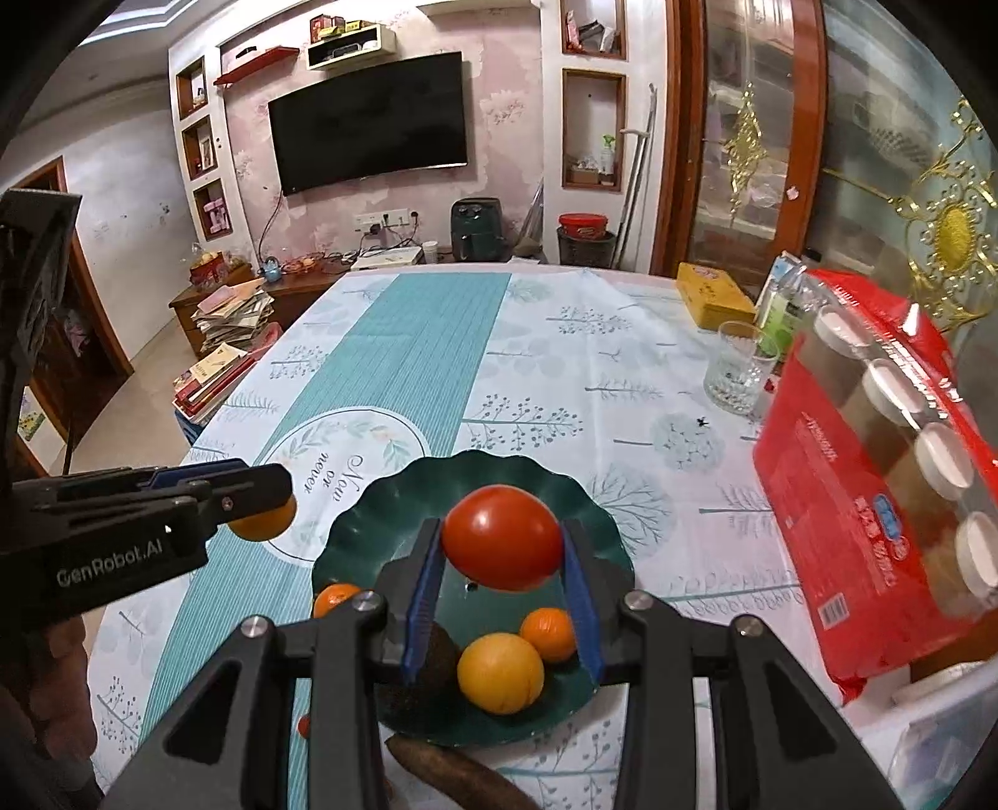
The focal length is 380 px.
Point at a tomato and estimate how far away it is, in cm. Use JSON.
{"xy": [500, 535], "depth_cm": 10.0}
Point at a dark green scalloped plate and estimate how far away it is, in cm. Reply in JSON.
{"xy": [375, 533], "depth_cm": 30.1}
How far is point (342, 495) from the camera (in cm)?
34.3
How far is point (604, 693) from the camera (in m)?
0.21
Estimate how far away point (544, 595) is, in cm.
26.6
